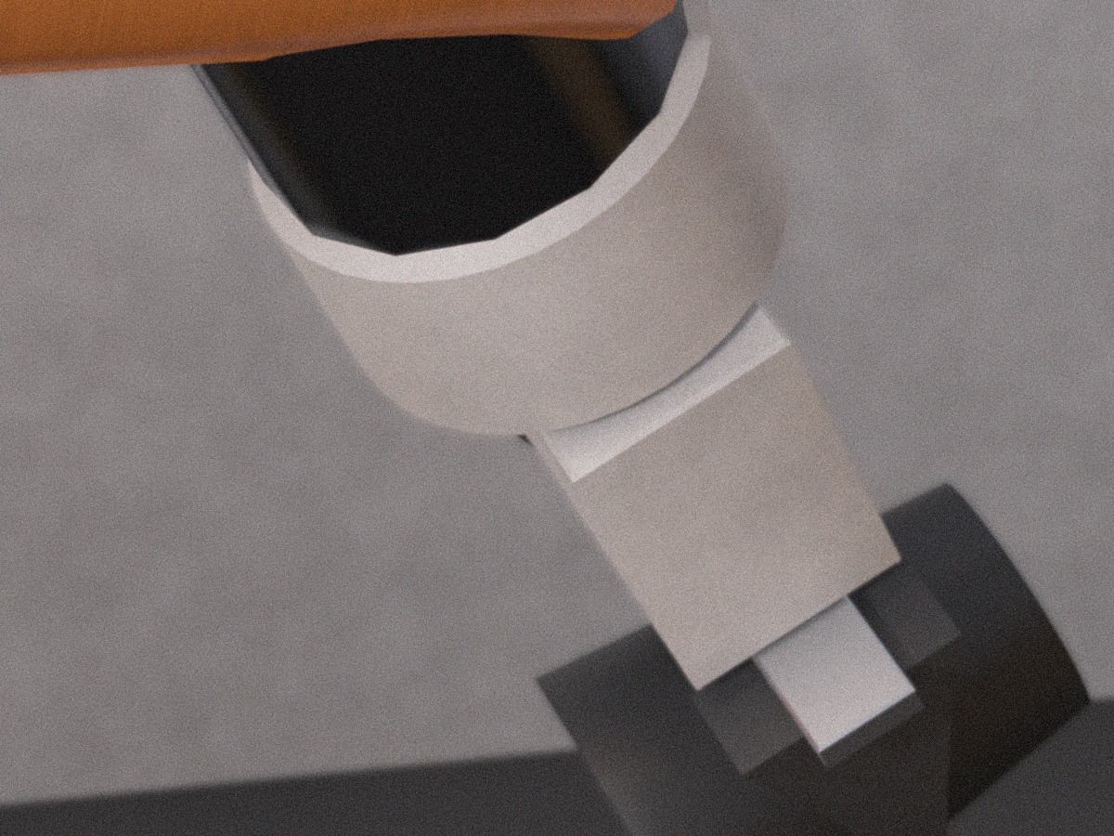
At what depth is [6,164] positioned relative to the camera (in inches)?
122.38

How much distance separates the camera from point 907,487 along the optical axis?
3417 millimetres

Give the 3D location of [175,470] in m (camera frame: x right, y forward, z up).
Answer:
(-0.305, 3.233, -0.042)

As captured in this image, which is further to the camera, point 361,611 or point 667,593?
point 361,611

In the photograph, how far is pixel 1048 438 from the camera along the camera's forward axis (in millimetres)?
3438

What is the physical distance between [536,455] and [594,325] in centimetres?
274.5

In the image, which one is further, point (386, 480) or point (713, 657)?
point (386, 480)

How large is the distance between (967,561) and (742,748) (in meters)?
0.08

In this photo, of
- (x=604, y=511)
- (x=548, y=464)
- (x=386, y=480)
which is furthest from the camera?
(x=386, y=480)

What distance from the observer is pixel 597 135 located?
552 millimetres

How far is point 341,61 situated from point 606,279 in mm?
57

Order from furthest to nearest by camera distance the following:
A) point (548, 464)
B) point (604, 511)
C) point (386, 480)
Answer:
point (386, 480) → point (548, 464) → point (604, 511)

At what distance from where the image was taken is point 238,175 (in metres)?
3.16

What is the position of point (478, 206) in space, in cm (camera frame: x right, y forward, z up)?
(-1.1, 55.0, 2.9)

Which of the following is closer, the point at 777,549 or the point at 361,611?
the point at 777,549

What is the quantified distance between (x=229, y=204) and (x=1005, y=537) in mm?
755

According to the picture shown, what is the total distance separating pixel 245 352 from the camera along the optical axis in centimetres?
321.5

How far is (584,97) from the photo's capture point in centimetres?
54.7

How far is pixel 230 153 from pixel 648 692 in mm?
2499

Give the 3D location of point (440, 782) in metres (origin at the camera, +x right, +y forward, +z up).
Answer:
(-0.097, 3.349, -0.302)

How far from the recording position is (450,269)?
0.56m

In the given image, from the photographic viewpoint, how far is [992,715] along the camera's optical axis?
685 mm

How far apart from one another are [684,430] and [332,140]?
0.08 metres
